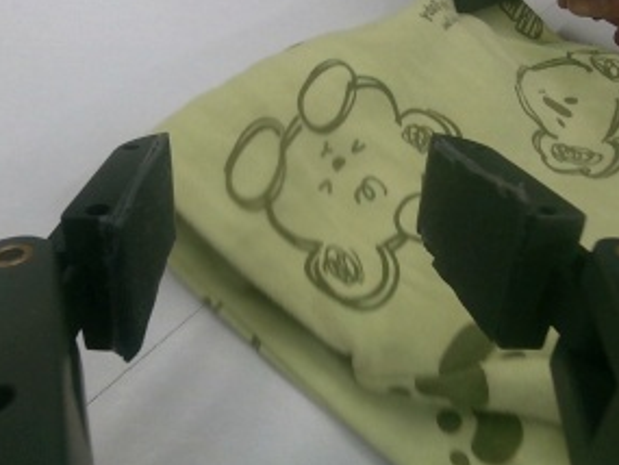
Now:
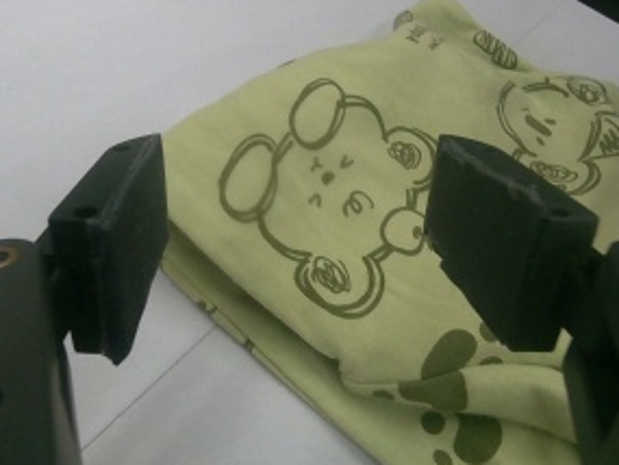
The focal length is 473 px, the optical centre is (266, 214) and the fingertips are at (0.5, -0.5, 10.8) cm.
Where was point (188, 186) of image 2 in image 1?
[193, 173]
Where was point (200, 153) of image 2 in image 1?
[205, 138]
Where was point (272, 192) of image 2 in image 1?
[281, 179]
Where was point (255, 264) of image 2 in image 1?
[263, 254]
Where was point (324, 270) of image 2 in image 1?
[336, 260]
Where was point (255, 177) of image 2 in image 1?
[262, 163]
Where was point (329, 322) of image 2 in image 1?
[340, 315]
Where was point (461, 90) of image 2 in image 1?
[478, 69]
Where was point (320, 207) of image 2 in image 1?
[331, 194]
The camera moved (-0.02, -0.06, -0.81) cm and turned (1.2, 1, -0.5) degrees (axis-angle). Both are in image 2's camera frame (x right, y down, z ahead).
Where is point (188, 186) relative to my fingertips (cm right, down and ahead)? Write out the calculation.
Match in image 1: (193, 173)
Lens distortion: small
Without the rotation = (193, 173) rotated by (-1.2, -1, 0.5) degrees = (185, 182)
Disparity in y = 182 - 186 = -4 px, too small to triangulate
Depth: about 16.2 cm
Right of the camera = (x - centre x) * depth / focal length = (188 - 266) * 16.2 / 473 = -2.7 cm
Down from the camera = (y - centre y) * depth / focal length = (186 - 214) * 16.2 / 473 = -1.0 cm
From the fingertips = (right, down, depth) - fingertips = (-2.7, -1.0, 16.2) - (0.5, -0.5, 10.8) = (-3.2, -0.5, 5.4) cm
Would the fingertips close on that exact spot? no
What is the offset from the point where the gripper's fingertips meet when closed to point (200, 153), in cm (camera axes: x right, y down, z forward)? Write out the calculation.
Match in image 1: (205, 138)
Lens distortion: small
Without the rotation = (205, 138) rotated by (-1.2, -1, 0.5) degrees = (197, 147)
Disparity in y = 147 - 153 = -6 px, too small to triangulate
Depth: about 16.8 cm
Right of the camera = (x - centre x) * depth / focal length = (200 - 266) * 16.8 / 473 = -2.3 cm
Down from the camera = (y - centre y) * depth / focal length = (153 - 214) * 16.8 / 473 = -2.2 cm
From the fingertips = (right, down, depth) - fingertips = (-2.3, -2.2, 16.8) - (0.5, -0.5, 10.8) = (-2.8, -1.7, 6.0) cm
Would the fingertips close on that exact spot? no
